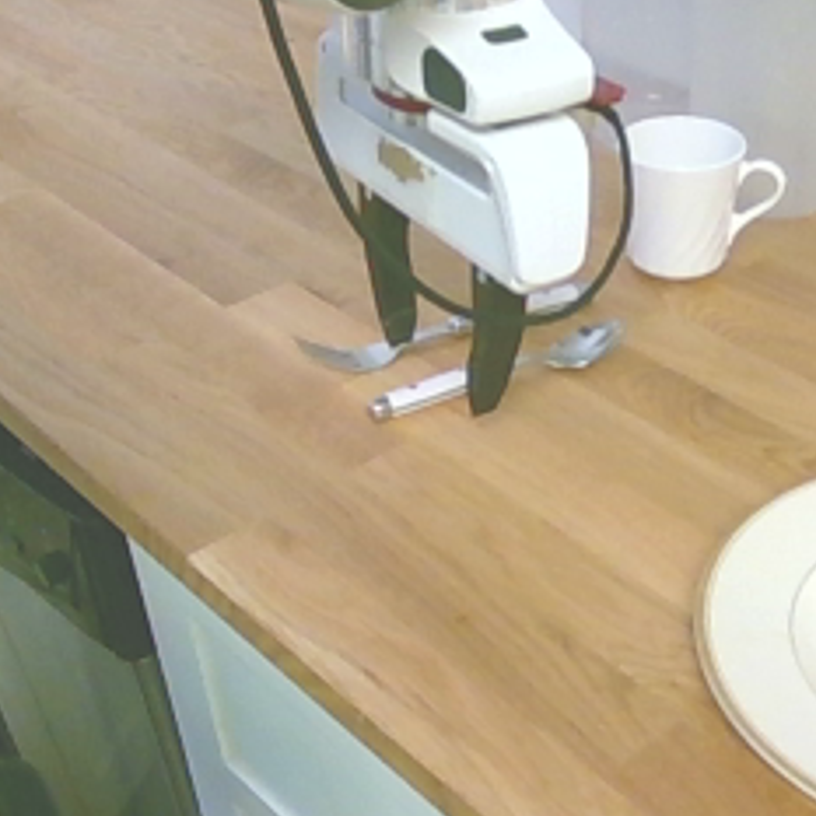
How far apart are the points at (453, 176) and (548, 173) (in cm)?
5.9
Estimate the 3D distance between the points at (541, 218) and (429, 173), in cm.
8.0
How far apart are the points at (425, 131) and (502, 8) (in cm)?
7.3
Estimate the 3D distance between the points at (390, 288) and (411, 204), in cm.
8.1
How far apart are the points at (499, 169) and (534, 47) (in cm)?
5.8
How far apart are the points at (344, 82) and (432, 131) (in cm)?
8.5
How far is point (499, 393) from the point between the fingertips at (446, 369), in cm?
4.9
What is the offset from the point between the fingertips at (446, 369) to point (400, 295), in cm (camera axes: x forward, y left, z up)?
0.6, 2.6, 4.2
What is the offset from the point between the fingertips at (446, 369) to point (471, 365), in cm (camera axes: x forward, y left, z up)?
-4.9, -1.8, -0.3
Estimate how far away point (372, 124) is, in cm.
69.1
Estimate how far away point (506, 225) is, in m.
0.614
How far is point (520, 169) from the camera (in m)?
0.600
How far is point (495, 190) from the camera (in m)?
0.617
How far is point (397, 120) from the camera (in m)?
0.675
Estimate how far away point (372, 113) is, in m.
0.693
